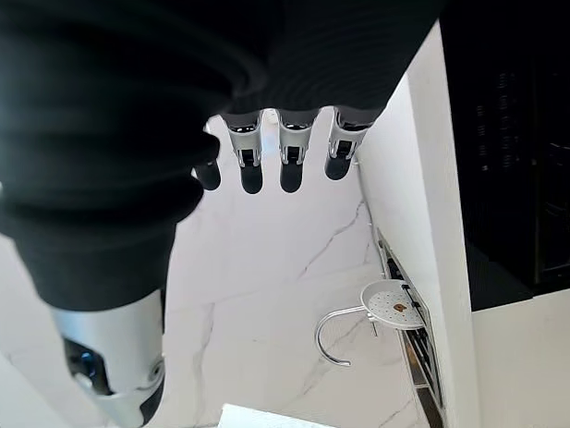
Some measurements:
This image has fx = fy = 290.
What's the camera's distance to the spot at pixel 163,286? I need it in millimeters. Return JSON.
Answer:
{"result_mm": 67}
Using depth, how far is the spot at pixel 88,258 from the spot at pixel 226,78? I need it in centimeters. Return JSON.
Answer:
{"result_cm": 4}
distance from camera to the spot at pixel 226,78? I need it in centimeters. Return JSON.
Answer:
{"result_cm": 6}
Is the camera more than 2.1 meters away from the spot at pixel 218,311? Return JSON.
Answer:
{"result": false}
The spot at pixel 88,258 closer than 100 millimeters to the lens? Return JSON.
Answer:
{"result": true}
